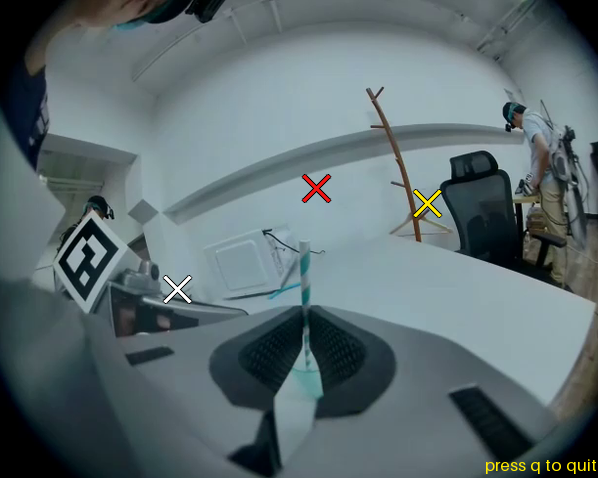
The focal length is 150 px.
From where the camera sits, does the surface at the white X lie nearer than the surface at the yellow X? no
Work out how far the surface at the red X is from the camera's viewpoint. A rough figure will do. roughly 103 centimetres
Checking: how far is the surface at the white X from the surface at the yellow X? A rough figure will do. roughly 223 centimetres
